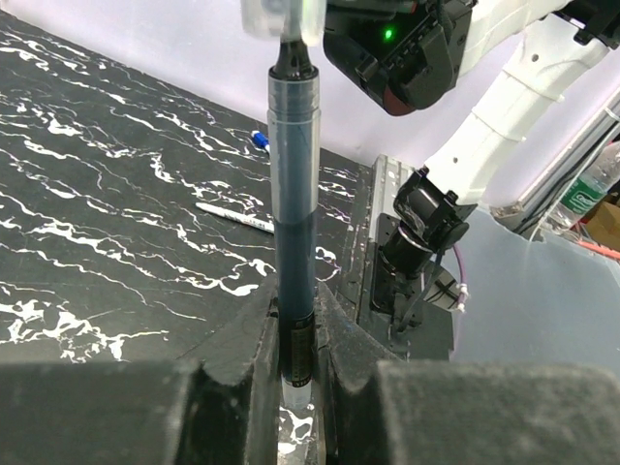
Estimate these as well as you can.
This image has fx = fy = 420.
Input: Which would the camera see as farther away: the surface at x=164, y=351 or the surface at x=4, y=115?
A: the surface at x=164, y=351 B: the surface at x=4, y=115
Output: B
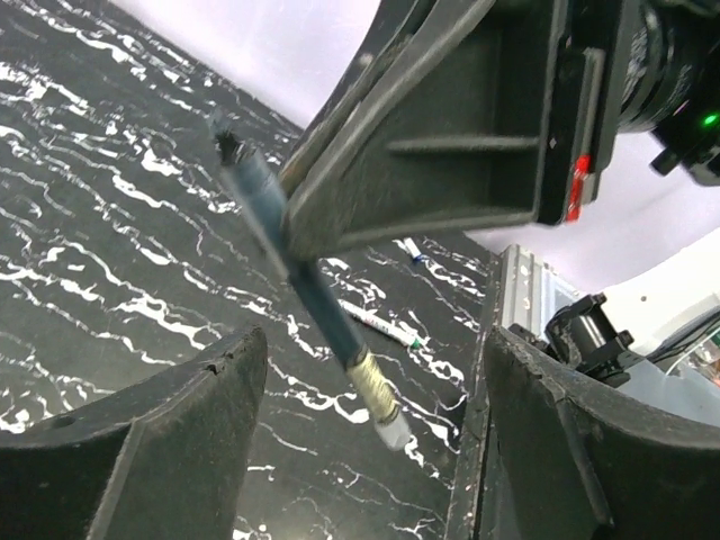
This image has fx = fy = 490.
Input: Which would the camera see as farther away: the surface at x=171, y=101 or the surface at x=510, y=410?
A: the surface at x=510, y=410 B: the surface at x=171, y=101
Output: B
